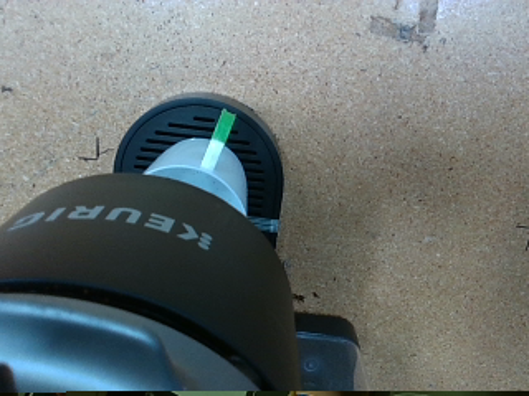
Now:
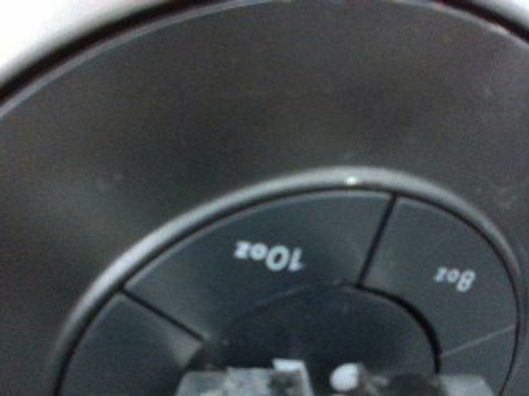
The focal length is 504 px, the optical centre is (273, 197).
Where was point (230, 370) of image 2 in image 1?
out of view
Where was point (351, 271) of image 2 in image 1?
out of view
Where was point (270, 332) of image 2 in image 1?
out of view
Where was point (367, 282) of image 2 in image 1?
out of view
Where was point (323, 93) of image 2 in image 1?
out of view
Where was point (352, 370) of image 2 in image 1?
out of view
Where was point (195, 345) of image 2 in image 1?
out of view
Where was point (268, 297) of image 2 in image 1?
out of view
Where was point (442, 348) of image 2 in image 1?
out of view
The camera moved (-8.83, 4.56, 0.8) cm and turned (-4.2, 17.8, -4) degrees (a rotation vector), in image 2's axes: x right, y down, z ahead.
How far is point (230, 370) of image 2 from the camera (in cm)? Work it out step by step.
Match in image 1: out of view, so can't triangulate
Depth ≈ 6.4 cm
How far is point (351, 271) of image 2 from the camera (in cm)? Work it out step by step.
Match in image 1: out of view, so can't triangulate
Depth ≈ 6.2 cm
